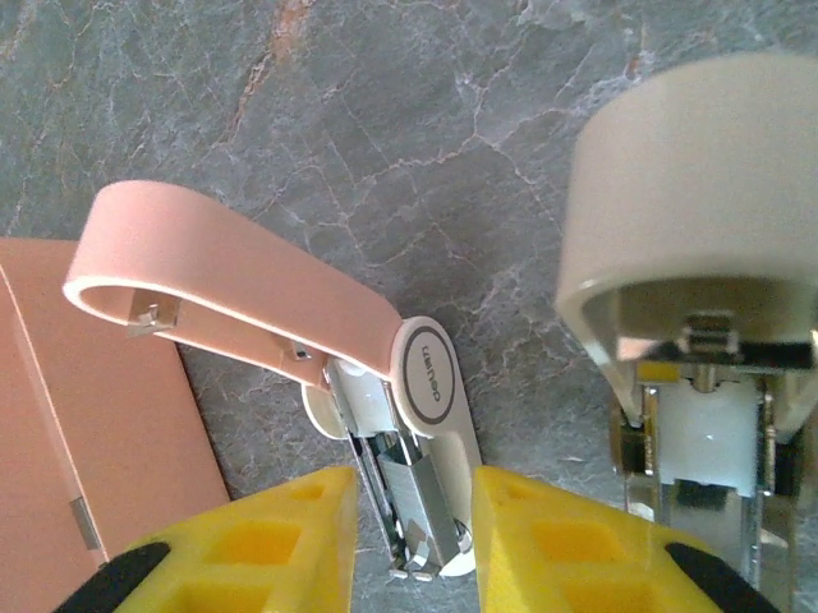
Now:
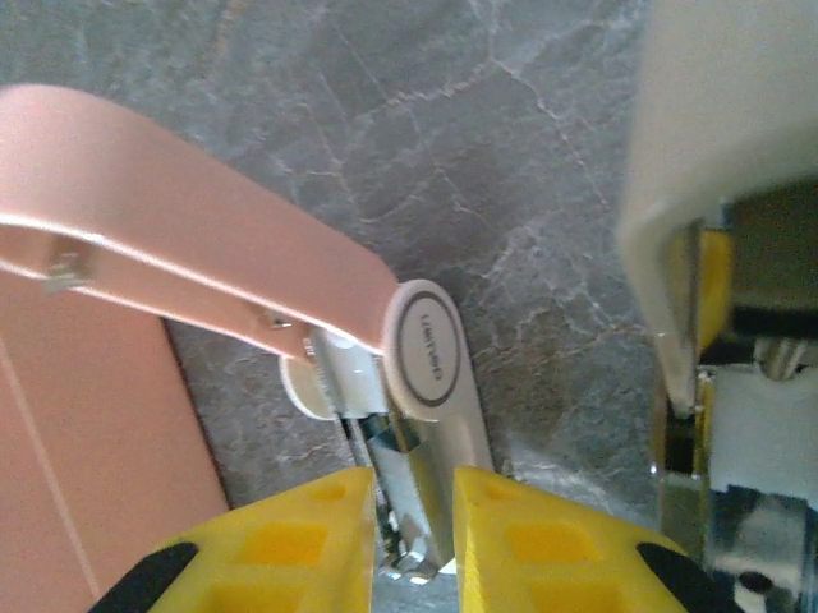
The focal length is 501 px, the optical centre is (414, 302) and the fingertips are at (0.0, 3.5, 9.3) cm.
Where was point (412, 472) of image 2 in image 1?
[416, 482]
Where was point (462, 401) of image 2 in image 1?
[457, 420]
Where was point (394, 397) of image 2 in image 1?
[401, 417]
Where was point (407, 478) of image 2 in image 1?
[411, 488]
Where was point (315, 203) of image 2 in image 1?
[326, 250]
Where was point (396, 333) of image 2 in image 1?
[402, 362]
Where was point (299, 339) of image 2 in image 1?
[319, 368]
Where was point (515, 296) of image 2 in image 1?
[501, 329]
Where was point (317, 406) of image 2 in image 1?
[332, 427]
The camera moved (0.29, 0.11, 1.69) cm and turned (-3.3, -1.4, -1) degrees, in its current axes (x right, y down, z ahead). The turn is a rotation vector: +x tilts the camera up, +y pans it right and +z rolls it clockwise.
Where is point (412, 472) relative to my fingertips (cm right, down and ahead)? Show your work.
In image 1: (416, 482)
Lens distortion: small, but the parallax is too slight for a reliable depth
Estimated depth ≈ 9.1 cm
Right of the camera = (x − centre x) × depth / focal length = (412 − 414) × 9.1 / 501 = 0.0 cm
Down from the camera = (y − centre y) × depth / focal length = (472 − 302) × 9.1 / 501 = 3.1 cm
From the fingertips = (right, down, depth) − fingertips = (0.0, 3.1, 9.1) − (0.0, 3.5, 9.3) = (0.0, -0.4, -0.2) cm
Between the fingers? yes
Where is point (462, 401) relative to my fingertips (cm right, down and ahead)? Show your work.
In image 1: (457, 420)
Lens distortion: small
Corrected for the turn = (457, 420) rotated by (3.3, 1.4, 1) degrees = (467, 391)
Parallax in y = 391 − 401 = -10 px
Pixels from centre = 391 − 302 = 89 px
Depth = (focal length × move down − pixels from centre × move ahead) / parallax = (501 × 0.11 − 89 × 1.69) / (-10) = (55.11 − 150.41) / (-10) = -95.3 / (-10) = 9.5 cm
Right of the camera = (x − centre x) × depth / focal length = (462 − 414) × 9.5 / 501 = 0.9 cm
Down from the camera = (y − centre y) × depth / focal length = (401 − 302) × 9.5 / 501 = 1.9 cm
From the fingertips = (right, down, depth) − fingertips = (0.9, 1.9, 9.5) − (0.0, 3.5, 9.3) = (0.9, -1.6, 0.2) cm
Between the fingers? maybe
